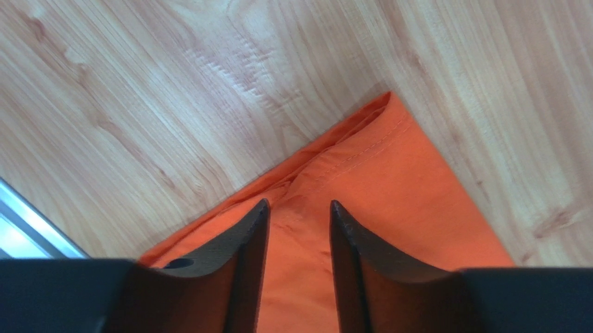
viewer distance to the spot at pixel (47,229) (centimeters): 20.1
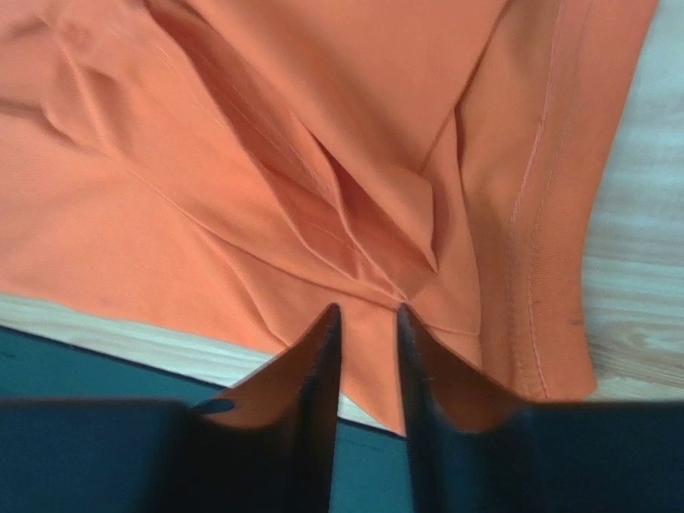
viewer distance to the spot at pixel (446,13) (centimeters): 16.2
